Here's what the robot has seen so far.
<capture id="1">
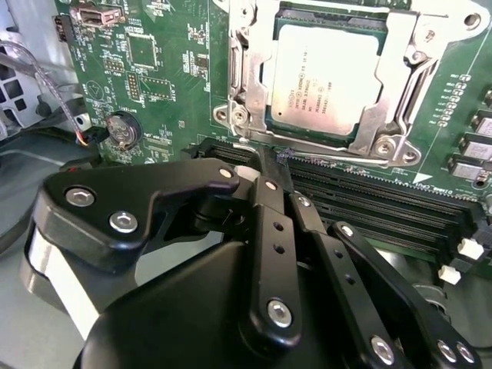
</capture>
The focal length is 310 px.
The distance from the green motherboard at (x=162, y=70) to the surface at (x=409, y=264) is 17.4cm.
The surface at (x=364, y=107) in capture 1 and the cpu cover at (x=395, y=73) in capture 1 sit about 1.7cm from each other.
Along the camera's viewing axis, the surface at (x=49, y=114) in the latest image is 23.5cm out.
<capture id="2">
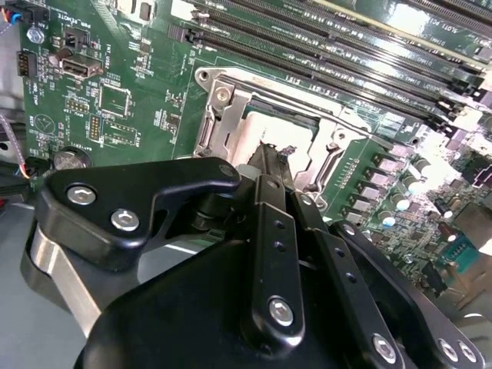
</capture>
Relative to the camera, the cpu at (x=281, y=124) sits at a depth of 16.7cm.
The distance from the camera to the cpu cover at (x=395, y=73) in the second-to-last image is 11.6cm.
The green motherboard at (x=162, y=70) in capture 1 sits 15.9cm from the camera.
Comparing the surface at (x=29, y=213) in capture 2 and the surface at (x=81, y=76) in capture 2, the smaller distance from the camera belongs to the surface at (x=81, y=76) in capture 2.
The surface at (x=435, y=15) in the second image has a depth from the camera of 14.1cm.
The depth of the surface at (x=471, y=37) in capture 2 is 14.6cm.
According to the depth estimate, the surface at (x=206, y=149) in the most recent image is 17.9cm from the camera.
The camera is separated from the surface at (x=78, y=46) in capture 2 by 15.0cm.
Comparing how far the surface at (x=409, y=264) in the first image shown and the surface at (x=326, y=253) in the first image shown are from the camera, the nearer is the surface at (x=326, y=253) in the first image shown.
